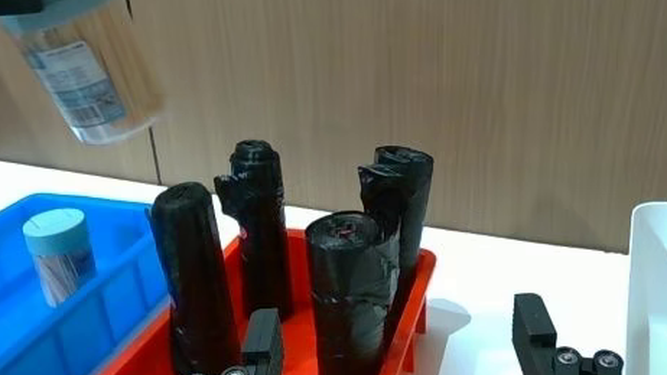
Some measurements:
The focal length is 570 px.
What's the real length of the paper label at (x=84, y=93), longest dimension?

around 3.8 cm

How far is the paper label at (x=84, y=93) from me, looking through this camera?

around 25.3 cm

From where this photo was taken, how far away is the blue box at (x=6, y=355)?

around 36.7 cm

